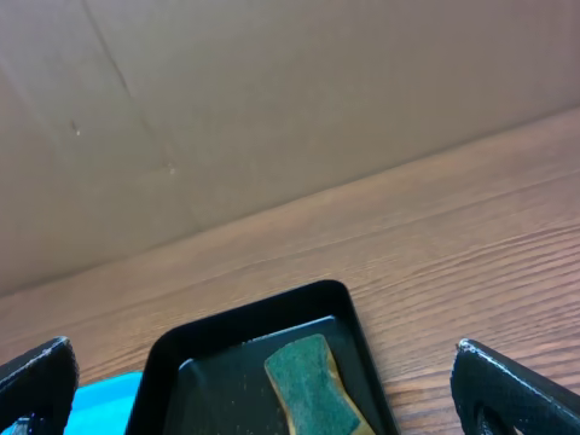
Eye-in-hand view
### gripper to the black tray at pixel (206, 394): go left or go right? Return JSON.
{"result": "left"}

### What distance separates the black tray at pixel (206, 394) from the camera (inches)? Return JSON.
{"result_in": 13.4}

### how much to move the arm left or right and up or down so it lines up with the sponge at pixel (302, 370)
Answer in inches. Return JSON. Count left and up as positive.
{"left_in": -1.1, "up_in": -5.8}

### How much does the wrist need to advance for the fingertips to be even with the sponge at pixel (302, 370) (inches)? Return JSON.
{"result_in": 5.5}

